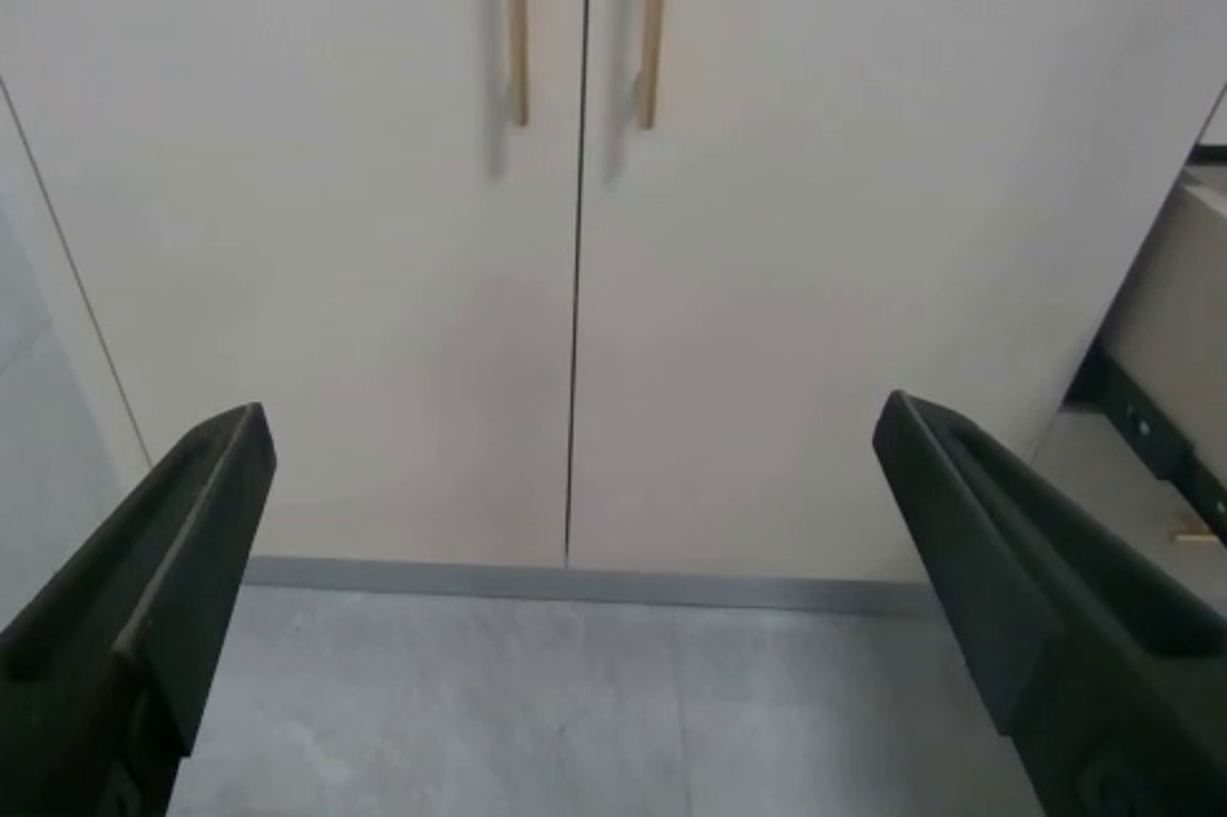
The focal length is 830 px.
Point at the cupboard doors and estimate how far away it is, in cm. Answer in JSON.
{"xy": [561, 252], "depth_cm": 63.3}
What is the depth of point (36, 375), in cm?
66.7
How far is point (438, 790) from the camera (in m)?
0.824
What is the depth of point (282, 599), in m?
0.987
